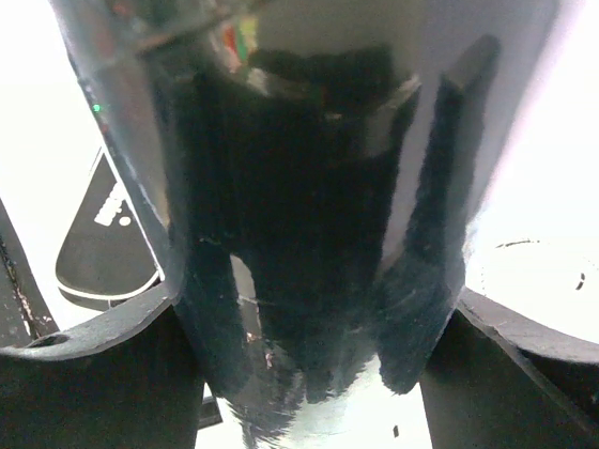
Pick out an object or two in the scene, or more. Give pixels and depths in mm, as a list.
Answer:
- black tube (289,170): 52 mm

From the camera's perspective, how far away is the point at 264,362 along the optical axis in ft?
0.265

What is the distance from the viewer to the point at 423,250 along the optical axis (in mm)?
65

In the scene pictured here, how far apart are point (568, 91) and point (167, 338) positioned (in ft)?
2.327

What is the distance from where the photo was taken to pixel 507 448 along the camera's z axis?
71 millimetres

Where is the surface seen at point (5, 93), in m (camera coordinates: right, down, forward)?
(-0.370, -0.165, 0.532)

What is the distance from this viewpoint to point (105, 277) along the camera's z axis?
16.28 inches

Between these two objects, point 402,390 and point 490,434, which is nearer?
point 490,434

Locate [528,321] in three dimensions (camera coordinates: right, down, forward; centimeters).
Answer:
(4.8, 2.0, 8.6)

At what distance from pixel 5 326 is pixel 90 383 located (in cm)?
40.7

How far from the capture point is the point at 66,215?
46.2 centimetres

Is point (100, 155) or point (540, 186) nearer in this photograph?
point (100, 155)

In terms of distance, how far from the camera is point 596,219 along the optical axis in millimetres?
646

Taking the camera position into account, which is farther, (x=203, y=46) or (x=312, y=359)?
(x=312, y=359)

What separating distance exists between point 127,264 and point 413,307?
15.76 inches

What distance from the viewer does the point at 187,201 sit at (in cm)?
5.9

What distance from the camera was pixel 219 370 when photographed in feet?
0.305

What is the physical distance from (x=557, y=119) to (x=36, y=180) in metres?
0.729
